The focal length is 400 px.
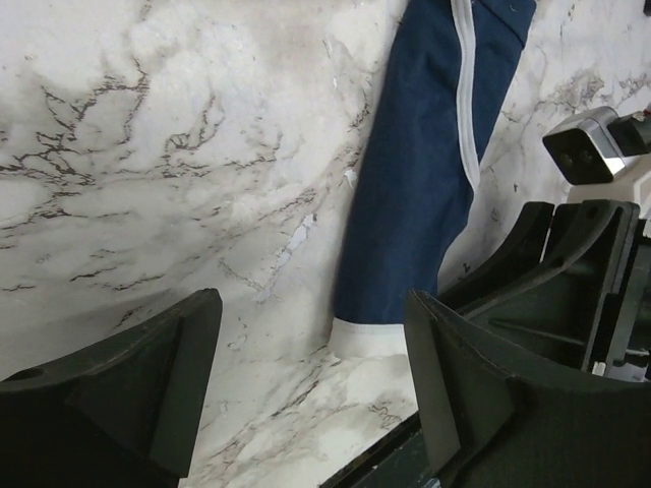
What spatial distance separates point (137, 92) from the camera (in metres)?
0.131

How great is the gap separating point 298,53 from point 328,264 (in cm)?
9.7

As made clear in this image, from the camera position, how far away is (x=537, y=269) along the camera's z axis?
0.216 metres

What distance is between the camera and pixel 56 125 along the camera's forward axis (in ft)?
0.391

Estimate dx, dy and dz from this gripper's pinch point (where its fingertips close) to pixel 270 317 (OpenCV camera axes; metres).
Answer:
(-0.021, 0.013, 0.036)

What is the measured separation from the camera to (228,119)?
0.153 meters

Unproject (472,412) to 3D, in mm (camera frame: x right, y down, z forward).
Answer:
(29, 33, 80)

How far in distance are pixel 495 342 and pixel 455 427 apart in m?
0.022

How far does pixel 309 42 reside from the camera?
6.59 inches

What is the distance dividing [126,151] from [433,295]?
17.6 cm

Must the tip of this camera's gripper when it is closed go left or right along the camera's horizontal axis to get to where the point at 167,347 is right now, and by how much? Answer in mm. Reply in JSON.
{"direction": "left", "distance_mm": 34}

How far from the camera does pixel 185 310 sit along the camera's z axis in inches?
4.58

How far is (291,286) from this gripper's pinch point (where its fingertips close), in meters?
0.042

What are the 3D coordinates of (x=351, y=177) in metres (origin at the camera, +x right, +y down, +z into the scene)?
(0.011, -0.035, 0.198)

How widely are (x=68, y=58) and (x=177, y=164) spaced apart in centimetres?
4.4

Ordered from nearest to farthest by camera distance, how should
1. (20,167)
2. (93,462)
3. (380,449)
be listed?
1. (93,462)
2. (20,167)
3. (380,449)

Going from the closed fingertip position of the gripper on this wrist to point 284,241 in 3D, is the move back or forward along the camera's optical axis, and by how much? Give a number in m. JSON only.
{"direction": "forward", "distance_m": 0.032}

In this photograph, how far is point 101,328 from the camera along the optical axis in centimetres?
13.9

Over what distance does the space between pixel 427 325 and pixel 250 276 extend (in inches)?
3.42

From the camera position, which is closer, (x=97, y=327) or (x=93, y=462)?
(x=93, y=462)

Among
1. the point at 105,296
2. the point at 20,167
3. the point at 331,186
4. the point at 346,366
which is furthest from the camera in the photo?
the point at 346,366

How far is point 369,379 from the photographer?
0.242m

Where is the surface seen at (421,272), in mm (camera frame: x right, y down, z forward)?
(50, 13, 217)

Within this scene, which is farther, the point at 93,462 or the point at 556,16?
the point at 556,16

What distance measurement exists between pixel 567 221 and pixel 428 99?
0.403ft

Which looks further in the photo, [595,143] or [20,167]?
[595,143]

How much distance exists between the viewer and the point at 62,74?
0.118m
